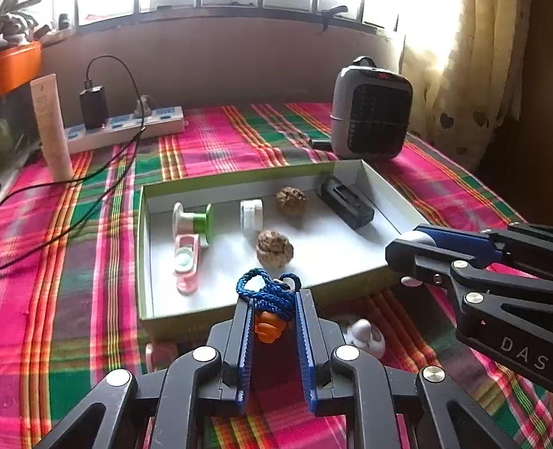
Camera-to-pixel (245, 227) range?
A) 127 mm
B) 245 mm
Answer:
B)
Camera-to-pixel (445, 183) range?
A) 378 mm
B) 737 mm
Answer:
A)
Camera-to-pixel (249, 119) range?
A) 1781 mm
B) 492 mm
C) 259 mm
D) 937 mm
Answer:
B)
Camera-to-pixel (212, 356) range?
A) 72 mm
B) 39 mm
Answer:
A)
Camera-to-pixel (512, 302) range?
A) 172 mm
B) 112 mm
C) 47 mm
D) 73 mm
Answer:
D)
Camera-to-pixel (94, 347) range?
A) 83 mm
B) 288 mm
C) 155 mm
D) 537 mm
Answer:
C)
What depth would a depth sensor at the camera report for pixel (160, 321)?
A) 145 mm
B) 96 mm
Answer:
A)
